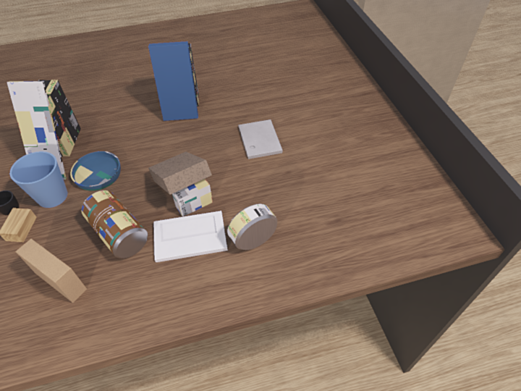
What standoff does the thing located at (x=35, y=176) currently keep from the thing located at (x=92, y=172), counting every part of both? Approximately 1.6cm.
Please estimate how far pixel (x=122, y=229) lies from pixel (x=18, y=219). Approximately 22.4cm.
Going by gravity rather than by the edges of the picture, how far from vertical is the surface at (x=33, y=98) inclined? Approximately 26°.
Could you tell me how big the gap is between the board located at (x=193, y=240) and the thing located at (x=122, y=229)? Approximately 1.3cm.
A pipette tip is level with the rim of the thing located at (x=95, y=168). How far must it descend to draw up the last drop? Approximately 1.3cm.
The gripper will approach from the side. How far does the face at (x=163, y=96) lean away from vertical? Approximately 13°.
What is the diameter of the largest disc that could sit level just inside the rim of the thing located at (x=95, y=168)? Approximately 9.4cm.
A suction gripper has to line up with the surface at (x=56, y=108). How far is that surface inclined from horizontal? Approximately 90°.
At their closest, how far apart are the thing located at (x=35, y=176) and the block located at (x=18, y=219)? Approximately 2.1cm.
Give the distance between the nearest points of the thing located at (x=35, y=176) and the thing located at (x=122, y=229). Approximately 7.7cm.
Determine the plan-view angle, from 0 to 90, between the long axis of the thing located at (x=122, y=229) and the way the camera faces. Approximately 41°.
